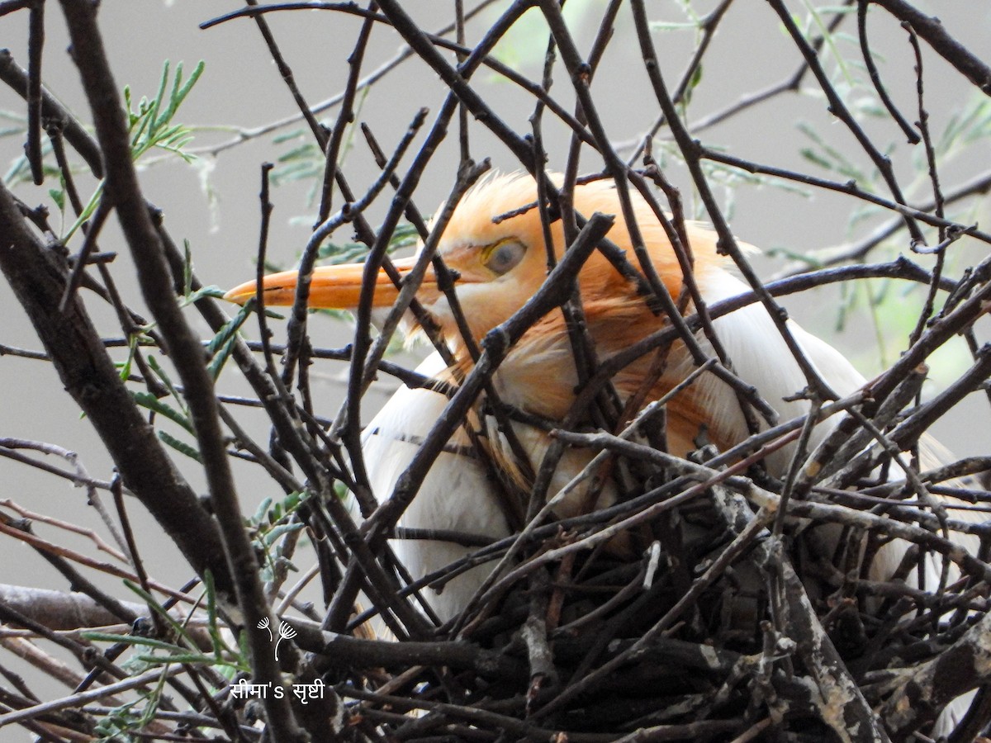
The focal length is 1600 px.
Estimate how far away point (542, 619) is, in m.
0.36
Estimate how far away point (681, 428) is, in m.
0.42
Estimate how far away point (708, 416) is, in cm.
41.4
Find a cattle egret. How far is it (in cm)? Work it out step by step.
Location: (548, 358)
Endpoints: (233, 299), (846, 358)
Apparent span = sqrt((846 - 233)^2 + (358 - 299)^2) = 616 px
Actual span ≈ 16.5 cm
Depth = focal length * actual span / apparent span = 1600 * 16.5 / 616 = 42.9 cm
